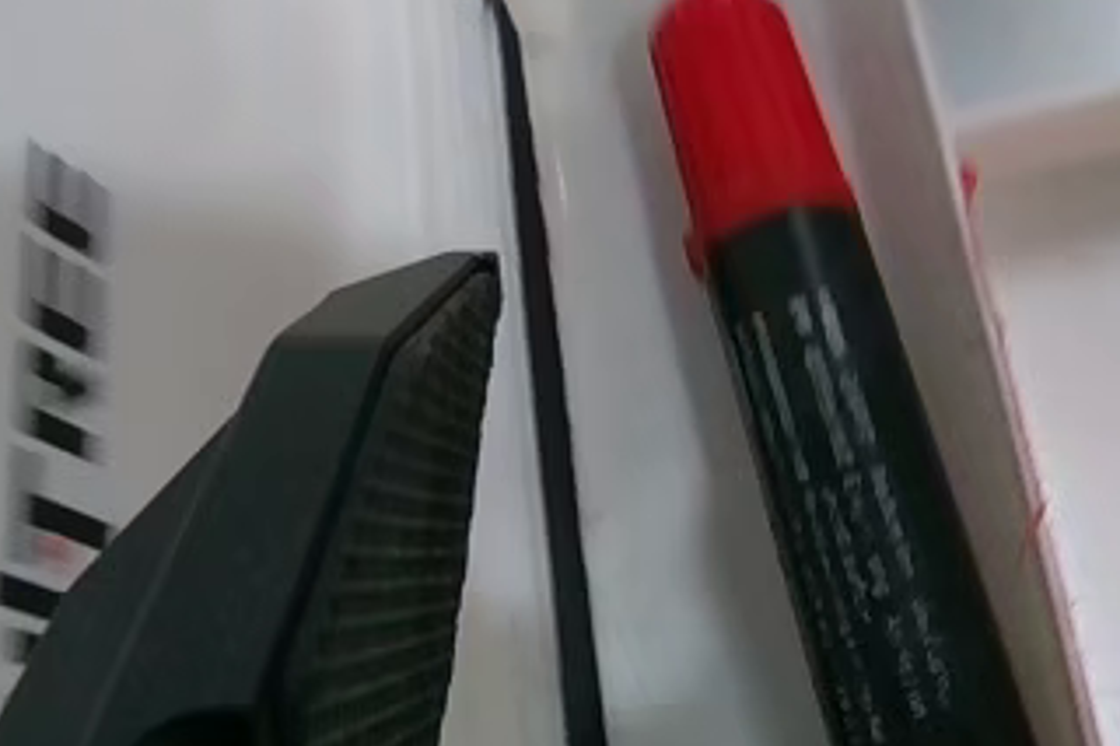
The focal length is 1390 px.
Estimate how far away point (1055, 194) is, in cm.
15.6
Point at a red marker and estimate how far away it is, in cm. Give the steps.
Location: (817, 415)
Edges: (780, 554), (953, 500)
Size in the image = sqrt((953 - 780)^2 + (554 - 500)^2) = 181 px
Actual size ≈ 1.8 cm
Distance = focal length * actual size / size in the image = 1390 * 1.8 / 181 = 13.8 cm
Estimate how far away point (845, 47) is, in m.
0.17
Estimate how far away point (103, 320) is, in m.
0.11
